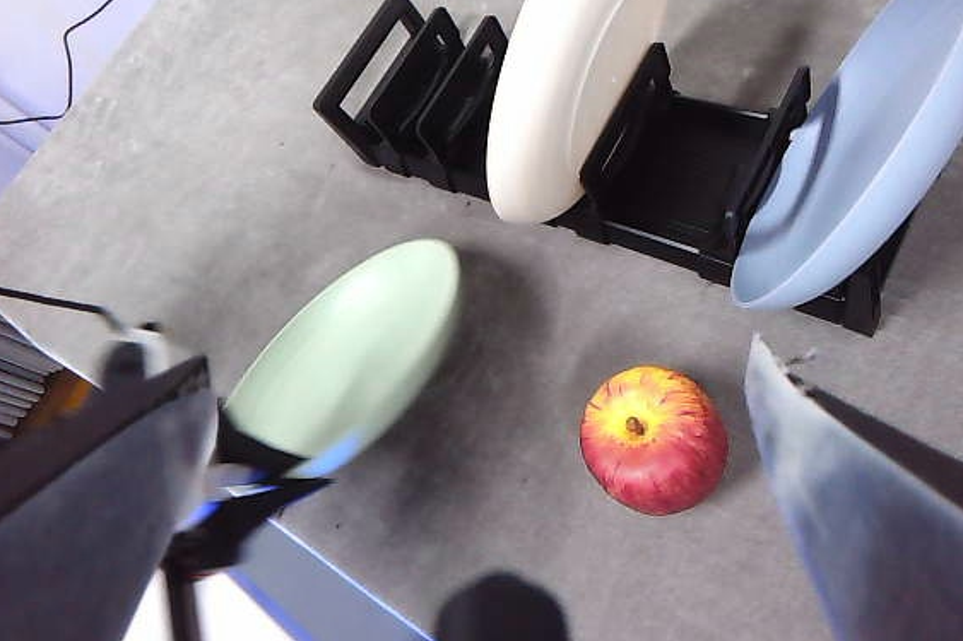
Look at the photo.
Input: Say whether the black plate rack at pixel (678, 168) is less than 20 centimeters from the pincer tips. Yes or no?
Output: No
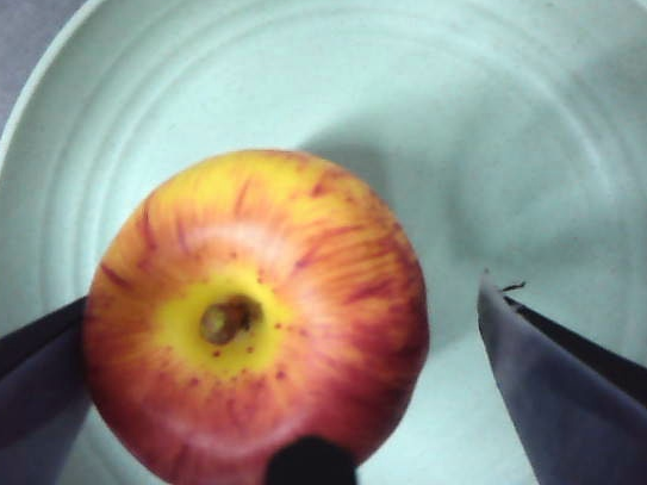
Input: Say whether the apple is less than 2 centimeters from the pincer tips. Yes or no?
Output: No
